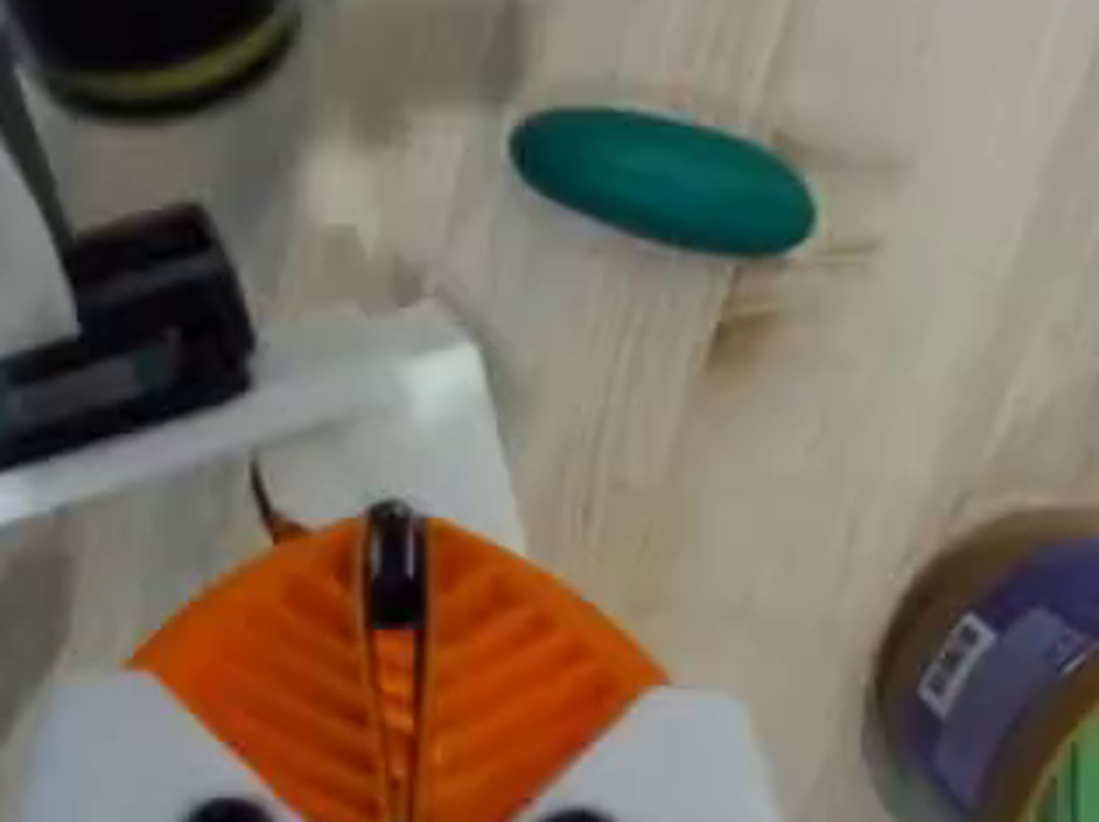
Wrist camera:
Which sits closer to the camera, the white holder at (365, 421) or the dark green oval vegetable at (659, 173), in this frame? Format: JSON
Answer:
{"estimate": "white holder"}
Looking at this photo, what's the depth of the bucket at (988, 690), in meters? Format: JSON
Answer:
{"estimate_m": 0.38}
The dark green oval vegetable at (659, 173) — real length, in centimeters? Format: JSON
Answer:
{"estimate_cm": 9}
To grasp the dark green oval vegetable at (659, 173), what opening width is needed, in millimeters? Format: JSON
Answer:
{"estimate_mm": 34}
